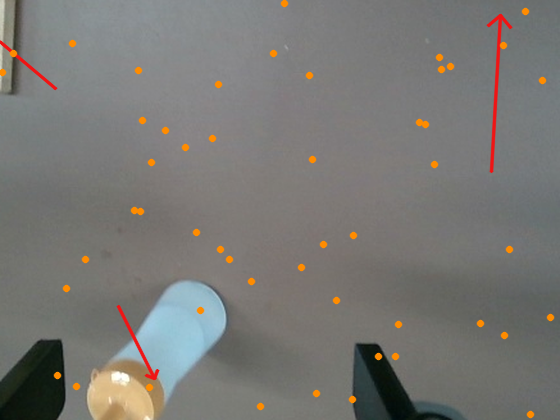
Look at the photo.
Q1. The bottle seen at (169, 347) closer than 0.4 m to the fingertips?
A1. yes

